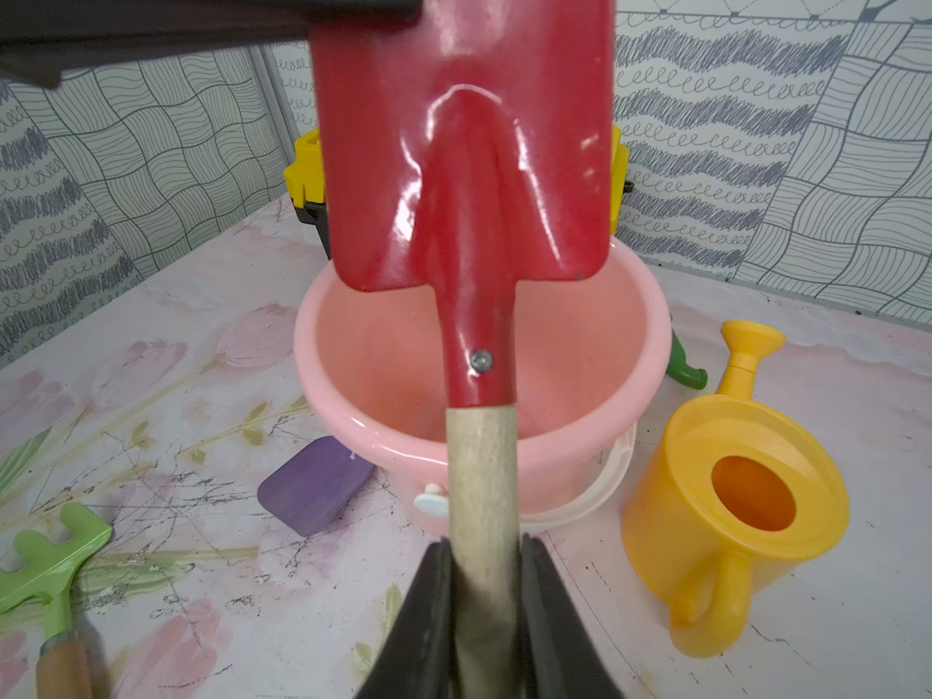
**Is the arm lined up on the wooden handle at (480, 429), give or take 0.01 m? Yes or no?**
No.

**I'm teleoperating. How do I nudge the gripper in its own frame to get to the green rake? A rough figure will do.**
About 0.34 m left, 0.20 m down and 0.13 m forward.

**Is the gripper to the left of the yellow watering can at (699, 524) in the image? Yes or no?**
Yes.

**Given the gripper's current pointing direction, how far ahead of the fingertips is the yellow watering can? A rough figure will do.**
Roughly 0.09 m ahead of the tips.

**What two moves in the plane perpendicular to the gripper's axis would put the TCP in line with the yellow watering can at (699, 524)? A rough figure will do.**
The sideways and vertical offset from the gripper's axis to the yellow watering can at (699, 524) is 0.12 m right and 0.09 m down.

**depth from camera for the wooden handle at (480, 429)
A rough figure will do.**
The depth is 0.09 m.

